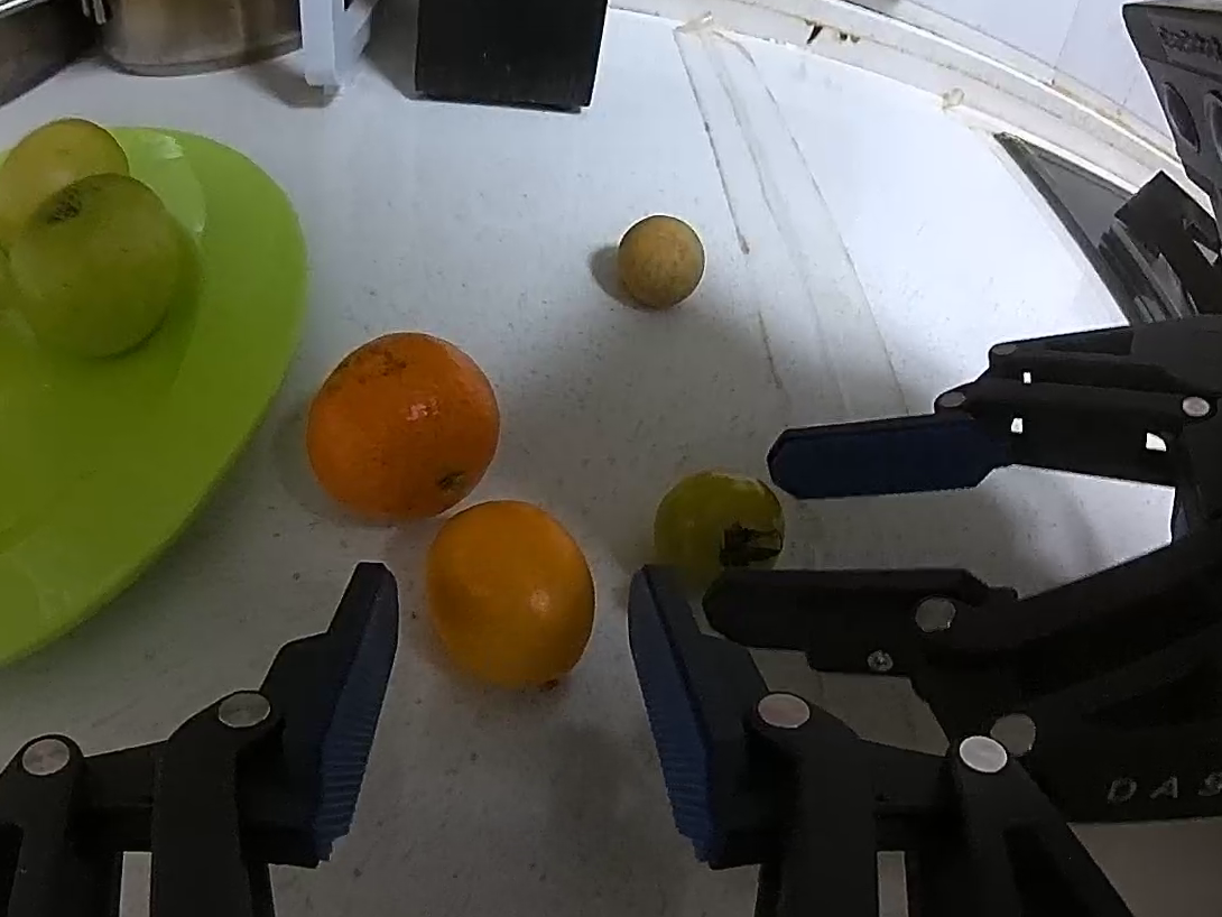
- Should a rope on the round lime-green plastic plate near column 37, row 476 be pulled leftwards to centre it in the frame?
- No
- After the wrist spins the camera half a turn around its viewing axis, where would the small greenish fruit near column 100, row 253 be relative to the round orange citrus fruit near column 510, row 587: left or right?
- Right
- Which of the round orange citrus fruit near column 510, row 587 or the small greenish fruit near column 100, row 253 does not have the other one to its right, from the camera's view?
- The round orange citrus fruit
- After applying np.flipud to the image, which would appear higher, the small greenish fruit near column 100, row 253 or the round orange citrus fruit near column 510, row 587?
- The round orange citrus fruit
